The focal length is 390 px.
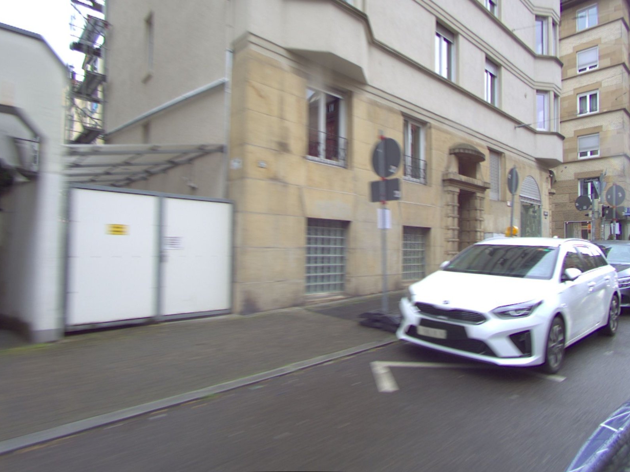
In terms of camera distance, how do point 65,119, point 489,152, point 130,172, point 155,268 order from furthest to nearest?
point 489,152
point 130,172
point 155,268
point 65,119

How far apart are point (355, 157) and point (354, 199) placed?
0.93 m

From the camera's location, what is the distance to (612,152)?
2948cm

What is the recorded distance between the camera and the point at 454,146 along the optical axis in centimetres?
1184

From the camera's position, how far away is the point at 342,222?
360 inches

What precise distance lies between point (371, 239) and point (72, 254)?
6252mm

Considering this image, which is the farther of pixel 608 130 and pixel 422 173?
pixel 608 130

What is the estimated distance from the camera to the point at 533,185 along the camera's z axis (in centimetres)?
1644

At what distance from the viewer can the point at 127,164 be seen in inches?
313

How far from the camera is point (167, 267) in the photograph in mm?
6327

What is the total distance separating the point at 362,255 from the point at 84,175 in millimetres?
6687

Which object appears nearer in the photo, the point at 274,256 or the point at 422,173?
the point at 274,256

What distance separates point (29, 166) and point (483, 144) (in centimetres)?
1278

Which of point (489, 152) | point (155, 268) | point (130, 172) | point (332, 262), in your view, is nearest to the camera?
point (155, 268)

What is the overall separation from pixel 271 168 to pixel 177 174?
3.27m

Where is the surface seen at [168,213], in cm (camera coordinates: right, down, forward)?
(-242, -36, 633)

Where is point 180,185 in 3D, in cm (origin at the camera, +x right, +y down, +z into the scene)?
(-324, -119, 930)

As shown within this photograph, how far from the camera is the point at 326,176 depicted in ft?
27.5

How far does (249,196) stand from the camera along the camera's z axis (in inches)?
278

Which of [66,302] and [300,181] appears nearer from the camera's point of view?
[66,302]

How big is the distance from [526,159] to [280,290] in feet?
43.0

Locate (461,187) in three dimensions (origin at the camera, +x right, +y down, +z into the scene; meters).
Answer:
(4.53, -1.44, 12.34)

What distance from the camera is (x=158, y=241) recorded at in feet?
20.3
